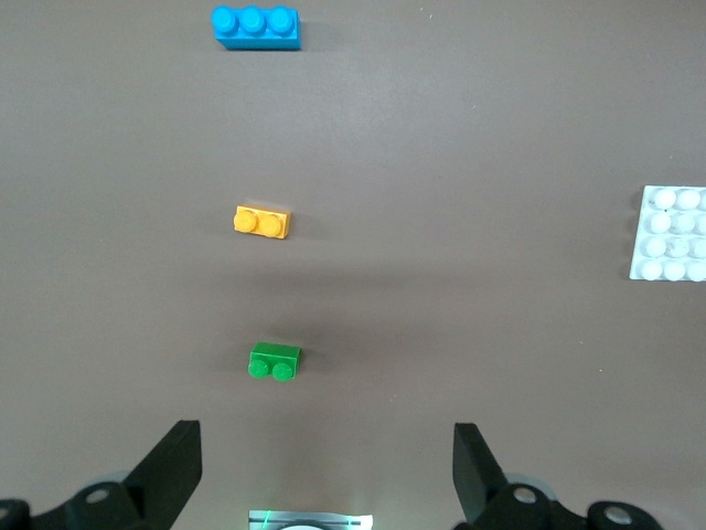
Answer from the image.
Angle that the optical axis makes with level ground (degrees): 77
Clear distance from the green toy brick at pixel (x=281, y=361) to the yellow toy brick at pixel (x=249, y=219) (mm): 157
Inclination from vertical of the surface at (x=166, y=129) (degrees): 90
